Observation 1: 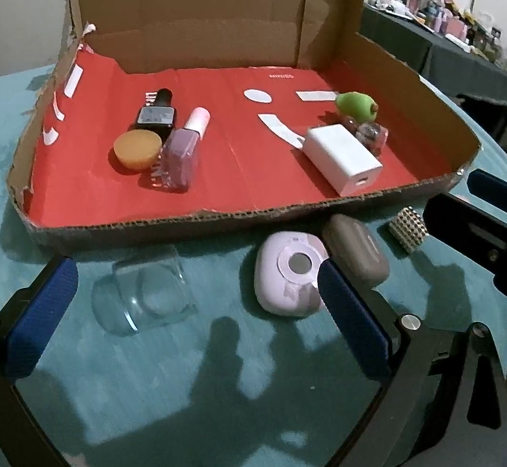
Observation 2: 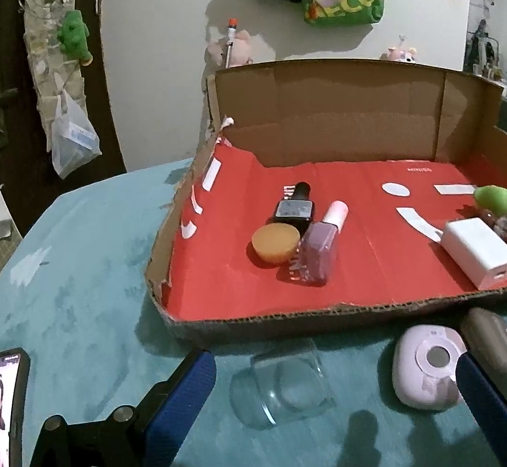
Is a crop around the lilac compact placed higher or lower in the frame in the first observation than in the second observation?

higher

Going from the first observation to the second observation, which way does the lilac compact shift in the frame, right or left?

right

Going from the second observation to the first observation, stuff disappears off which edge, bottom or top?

top

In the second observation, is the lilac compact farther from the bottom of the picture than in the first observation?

no

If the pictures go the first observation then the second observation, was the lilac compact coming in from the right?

no

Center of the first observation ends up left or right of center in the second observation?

right

